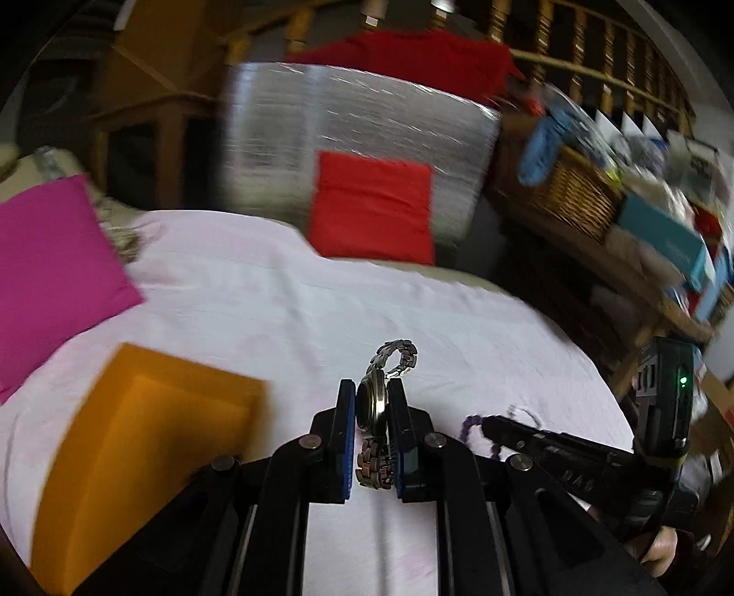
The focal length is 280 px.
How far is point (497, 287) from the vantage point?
808mm

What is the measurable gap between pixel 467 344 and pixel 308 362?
28.1cm

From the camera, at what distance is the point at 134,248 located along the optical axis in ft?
1.495

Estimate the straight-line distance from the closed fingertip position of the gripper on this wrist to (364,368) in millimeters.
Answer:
258

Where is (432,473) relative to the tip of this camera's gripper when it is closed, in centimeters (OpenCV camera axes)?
(1.9, 1.0, -6.2)

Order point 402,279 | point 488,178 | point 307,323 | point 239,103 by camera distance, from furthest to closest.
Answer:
point 488,178
point 239,103
point 402,279
point 307,323

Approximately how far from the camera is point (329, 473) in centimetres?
7.0

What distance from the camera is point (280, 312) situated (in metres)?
0.460

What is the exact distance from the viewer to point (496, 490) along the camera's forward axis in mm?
62

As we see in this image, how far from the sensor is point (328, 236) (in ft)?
2.622

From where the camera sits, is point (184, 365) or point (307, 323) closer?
point (184, 365)

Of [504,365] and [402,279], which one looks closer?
[504,365]

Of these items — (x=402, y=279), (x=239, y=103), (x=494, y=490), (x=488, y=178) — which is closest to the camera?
(x=494, y=490)

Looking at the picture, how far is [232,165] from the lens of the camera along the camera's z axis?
2.779ft

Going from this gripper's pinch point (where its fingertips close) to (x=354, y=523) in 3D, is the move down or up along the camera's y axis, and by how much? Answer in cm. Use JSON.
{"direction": "down", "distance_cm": 15.9}

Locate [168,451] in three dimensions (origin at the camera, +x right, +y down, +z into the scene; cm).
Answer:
(-20.6, 14.2, 21.4)

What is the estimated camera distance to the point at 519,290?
3.678ft

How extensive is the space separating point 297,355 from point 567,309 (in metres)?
0.966

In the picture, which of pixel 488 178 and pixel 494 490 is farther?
pixel 488 178

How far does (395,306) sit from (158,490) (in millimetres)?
488

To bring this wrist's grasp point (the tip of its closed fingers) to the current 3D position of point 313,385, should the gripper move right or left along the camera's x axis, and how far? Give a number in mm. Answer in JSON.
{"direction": "left", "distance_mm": 66}

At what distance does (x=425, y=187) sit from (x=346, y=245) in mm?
379

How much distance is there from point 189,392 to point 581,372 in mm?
708

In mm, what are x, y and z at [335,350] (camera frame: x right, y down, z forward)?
(-45, 51, 406)

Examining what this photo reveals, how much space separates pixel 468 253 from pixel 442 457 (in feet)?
3.873

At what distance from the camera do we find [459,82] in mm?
715

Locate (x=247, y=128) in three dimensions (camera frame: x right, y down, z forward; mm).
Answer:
(-423, -664, 775)
